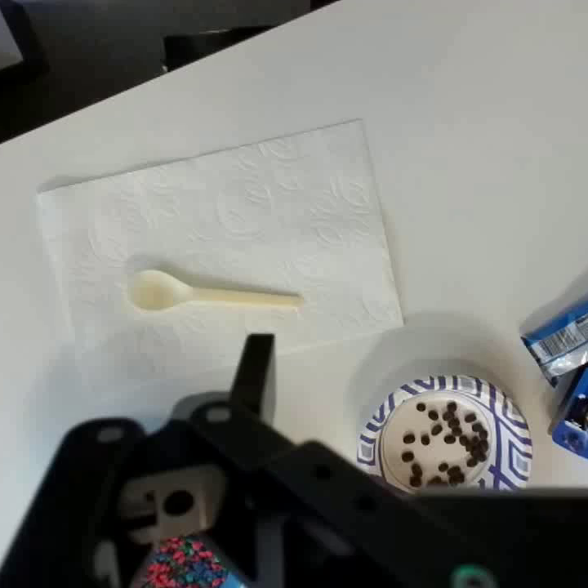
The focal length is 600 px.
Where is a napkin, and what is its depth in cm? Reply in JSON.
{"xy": [253, 217], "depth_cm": 51.4}
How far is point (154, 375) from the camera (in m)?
0.534
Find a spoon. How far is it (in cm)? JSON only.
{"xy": [158, 291], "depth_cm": 51.9}
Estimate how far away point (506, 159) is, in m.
0.509
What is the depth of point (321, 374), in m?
0.536
